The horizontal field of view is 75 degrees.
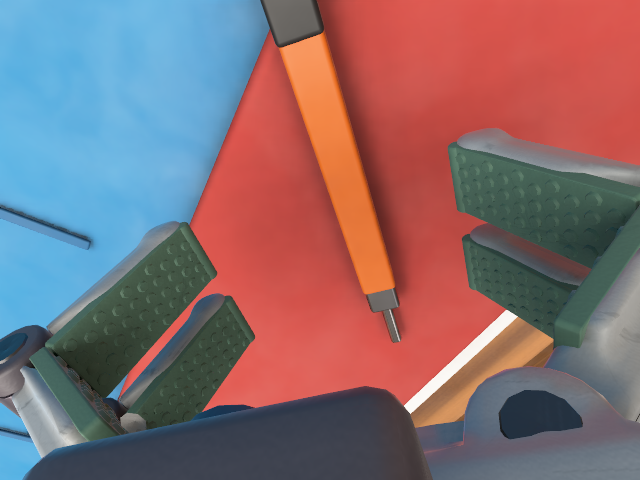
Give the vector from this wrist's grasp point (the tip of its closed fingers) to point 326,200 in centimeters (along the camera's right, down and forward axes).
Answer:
(-0.2, -1.5, 4.8)

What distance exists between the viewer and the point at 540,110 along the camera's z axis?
161 mm

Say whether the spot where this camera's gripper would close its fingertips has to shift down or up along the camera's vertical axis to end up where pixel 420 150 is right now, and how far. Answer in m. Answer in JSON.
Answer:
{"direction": "up", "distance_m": 0.035}

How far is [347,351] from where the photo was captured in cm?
24.0

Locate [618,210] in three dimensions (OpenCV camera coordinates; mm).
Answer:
(53, -5, 73)

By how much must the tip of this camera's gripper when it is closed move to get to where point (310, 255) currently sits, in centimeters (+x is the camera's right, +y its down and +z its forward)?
(-0.9, 1.0, 6.5)

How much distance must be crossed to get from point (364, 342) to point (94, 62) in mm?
186

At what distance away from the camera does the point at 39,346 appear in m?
0.09

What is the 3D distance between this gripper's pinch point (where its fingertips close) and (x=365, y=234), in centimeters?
4.5

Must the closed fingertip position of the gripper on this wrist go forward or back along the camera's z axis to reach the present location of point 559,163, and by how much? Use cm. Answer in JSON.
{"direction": "back", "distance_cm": 5.3}

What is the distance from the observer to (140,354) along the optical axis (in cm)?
10.8

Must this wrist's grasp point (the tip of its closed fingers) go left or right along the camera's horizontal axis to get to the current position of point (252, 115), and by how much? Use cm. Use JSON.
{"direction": "left", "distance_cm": 3.1}

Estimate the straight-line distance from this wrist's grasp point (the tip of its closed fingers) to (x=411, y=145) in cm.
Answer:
5.9

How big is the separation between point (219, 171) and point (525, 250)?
0.12m

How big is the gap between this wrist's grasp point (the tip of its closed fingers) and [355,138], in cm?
5.1

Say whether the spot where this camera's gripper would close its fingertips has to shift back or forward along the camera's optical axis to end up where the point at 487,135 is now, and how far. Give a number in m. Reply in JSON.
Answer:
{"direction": "back", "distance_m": 0.036}

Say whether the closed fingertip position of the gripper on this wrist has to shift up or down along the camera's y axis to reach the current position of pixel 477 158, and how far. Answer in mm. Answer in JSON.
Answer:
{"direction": "up", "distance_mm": 17}

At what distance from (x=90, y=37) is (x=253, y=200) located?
8.6 cm

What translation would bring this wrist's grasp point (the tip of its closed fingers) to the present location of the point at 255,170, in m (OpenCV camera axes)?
(-0.032, -0.027, 0.040)

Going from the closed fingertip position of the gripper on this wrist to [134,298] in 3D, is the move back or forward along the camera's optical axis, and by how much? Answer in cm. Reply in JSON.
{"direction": "back", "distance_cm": 3.1}
